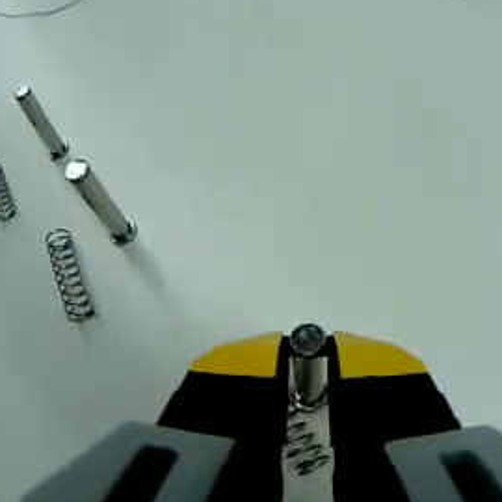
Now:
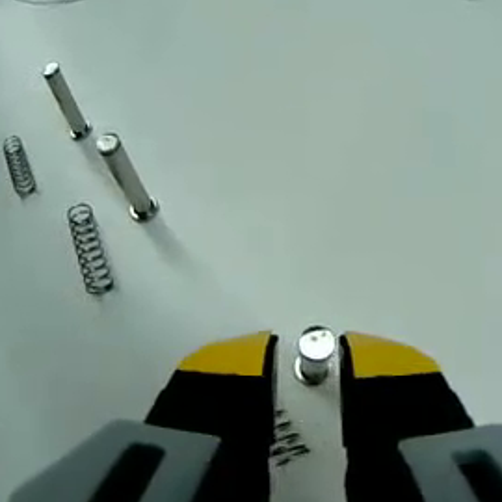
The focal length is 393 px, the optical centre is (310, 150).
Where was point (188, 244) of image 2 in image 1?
[167, 267]
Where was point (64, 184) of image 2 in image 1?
[42, 208]
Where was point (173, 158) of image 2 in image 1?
[150, 177]
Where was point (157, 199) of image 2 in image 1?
[133, 221]
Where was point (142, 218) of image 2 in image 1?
[120, 241]
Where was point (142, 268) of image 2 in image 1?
[122, 294]
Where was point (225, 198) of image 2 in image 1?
[203, 217]
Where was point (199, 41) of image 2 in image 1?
[176, 51]
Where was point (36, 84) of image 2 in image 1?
[14, 102]
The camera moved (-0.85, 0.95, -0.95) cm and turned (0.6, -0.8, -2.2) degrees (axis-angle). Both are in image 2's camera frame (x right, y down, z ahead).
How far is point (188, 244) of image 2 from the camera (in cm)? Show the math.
Same point in image 1: (167, 267)
Lens distortion: too large to triangulate
Depth by eye ≈ 19.2 cm
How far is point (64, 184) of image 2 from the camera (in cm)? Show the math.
Same point in image 1: (42, 208)
Lens distortion: too large to triangulate
Depth by eye ≈ 21.3 cm
